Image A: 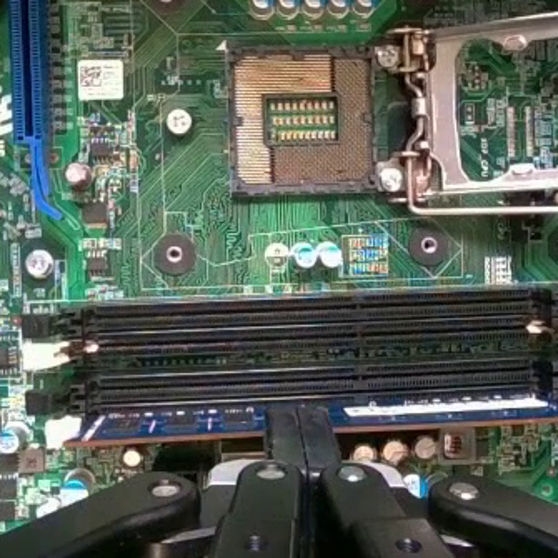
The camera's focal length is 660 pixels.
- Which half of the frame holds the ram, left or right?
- right
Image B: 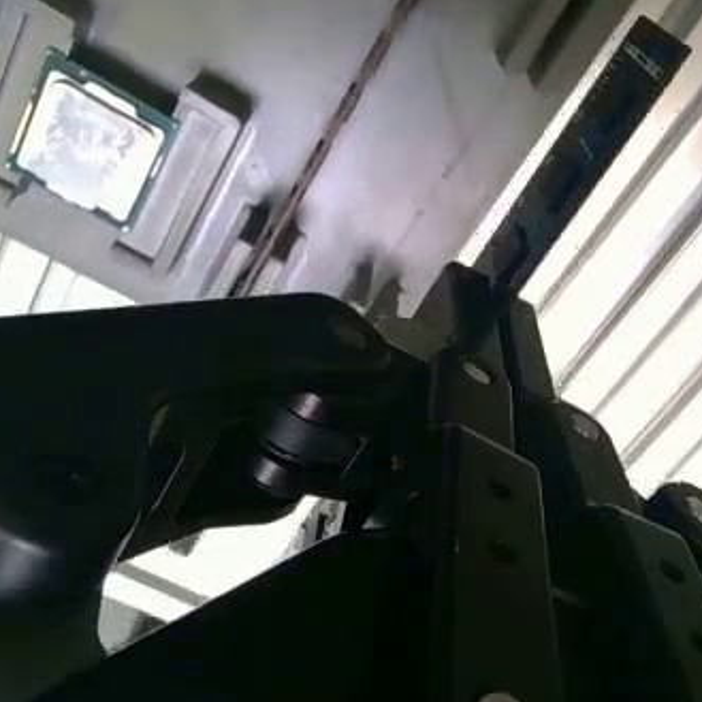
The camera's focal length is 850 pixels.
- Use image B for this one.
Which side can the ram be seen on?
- right
